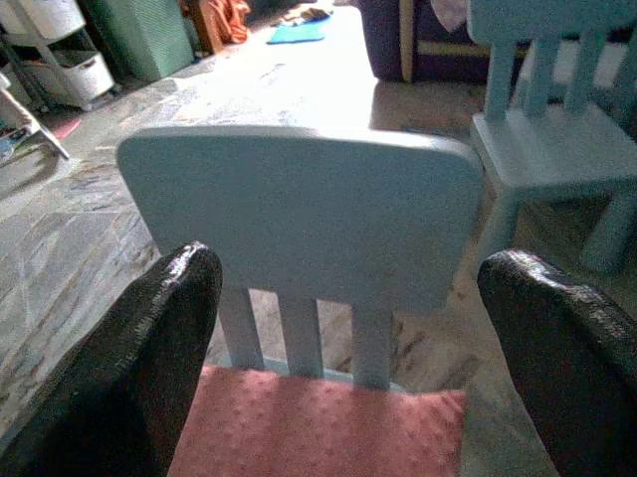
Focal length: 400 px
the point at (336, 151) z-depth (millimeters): 345
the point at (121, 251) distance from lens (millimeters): 1296
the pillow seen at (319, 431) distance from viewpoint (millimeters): 448
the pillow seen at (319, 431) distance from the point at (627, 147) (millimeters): 878
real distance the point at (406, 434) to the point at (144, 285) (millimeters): 434
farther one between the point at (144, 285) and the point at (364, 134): point at (364, 134)
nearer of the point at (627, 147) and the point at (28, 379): point at (627, 147)
